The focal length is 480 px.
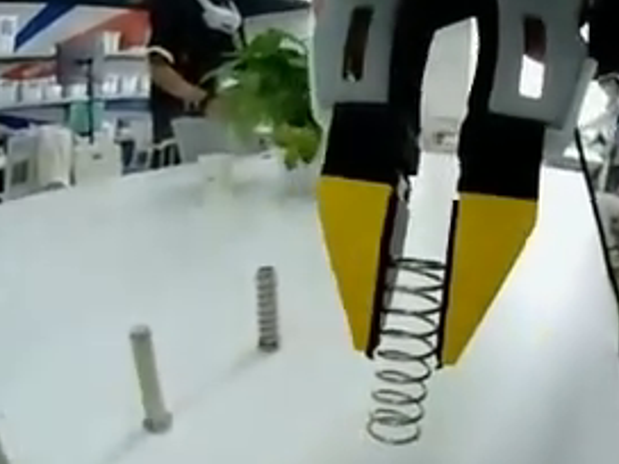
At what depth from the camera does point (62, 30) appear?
412.0cm

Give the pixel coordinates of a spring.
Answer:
(401,387)

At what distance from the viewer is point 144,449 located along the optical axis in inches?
8.66

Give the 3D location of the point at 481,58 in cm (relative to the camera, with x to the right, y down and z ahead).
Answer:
(4.8, -5.2, 12.8)

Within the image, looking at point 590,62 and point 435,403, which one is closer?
point 590,62

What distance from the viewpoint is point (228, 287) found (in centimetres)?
45.1

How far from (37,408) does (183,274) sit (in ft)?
0.829

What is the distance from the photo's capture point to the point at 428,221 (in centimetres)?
71.7

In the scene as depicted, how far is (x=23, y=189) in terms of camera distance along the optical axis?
2416mm

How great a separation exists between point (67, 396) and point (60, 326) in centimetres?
11.8

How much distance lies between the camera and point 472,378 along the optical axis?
0.285 m

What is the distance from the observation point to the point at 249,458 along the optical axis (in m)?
0.216

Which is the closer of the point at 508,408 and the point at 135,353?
the point at 135,353

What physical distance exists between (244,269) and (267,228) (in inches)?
6.97

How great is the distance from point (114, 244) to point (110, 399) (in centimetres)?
37.6

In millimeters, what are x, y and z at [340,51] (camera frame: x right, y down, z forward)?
(8, -54, 136)

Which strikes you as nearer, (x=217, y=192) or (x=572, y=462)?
(x=572, y=462)

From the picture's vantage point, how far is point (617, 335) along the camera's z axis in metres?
0.338
